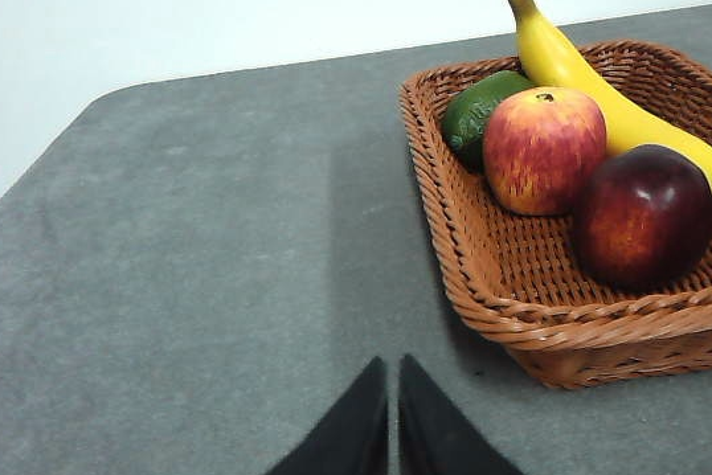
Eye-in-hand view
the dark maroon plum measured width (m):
0.059
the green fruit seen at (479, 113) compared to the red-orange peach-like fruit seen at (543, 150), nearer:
red-orange peach-like fruit
